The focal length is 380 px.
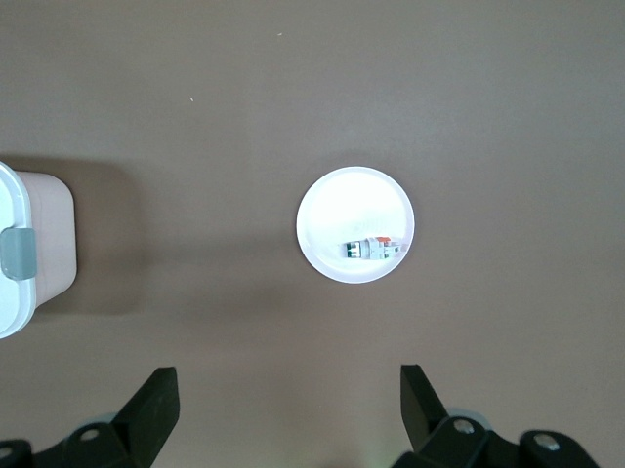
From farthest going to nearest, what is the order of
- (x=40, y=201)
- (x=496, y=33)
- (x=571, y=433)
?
(x=571, y=433)
(x=496, y=33)
(x=40, y=201)

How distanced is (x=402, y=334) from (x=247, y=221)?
1.049ft

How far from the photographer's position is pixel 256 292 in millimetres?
628

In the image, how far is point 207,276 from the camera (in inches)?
24.61

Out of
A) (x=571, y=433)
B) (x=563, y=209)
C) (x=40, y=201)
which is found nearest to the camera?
(x=40, y=201)

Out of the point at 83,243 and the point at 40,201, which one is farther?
the point at 83,243

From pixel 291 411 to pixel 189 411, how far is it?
0.587 ft

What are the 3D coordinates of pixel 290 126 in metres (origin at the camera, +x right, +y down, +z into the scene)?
(-0.038, -0.170, 0.588)

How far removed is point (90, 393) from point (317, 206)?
518mm

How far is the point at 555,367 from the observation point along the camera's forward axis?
64.0cm

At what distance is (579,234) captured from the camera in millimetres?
606

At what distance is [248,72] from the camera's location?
0.58 metres

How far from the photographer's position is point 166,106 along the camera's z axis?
0.59m

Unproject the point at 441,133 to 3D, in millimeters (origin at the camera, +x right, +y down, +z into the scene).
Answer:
(198, -160, 586)

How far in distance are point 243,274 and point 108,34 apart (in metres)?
0.42

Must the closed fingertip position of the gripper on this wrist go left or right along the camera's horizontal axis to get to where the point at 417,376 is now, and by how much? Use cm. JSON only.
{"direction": "right", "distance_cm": 4.7}

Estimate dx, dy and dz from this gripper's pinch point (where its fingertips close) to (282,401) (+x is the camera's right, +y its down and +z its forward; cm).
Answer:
(-4.5, 22.9, 49.2)

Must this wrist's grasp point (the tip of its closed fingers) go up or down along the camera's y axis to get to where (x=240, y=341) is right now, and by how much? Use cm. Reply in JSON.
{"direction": "down", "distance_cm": 12.1}

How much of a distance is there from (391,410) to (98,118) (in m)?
0.69

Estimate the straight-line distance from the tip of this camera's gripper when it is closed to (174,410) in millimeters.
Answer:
49

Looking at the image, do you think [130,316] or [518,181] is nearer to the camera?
[518,181]

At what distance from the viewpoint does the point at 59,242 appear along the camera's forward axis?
555 mm

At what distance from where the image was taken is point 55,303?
24.99 inches

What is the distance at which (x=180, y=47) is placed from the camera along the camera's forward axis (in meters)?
0.57

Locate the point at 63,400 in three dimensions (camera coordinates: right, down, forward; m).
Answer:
(-0.443, 0.292, 0.662)

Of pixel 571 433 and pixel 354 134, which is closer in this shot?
pixel 354 134

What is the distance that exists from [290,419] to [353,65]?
1.963ft
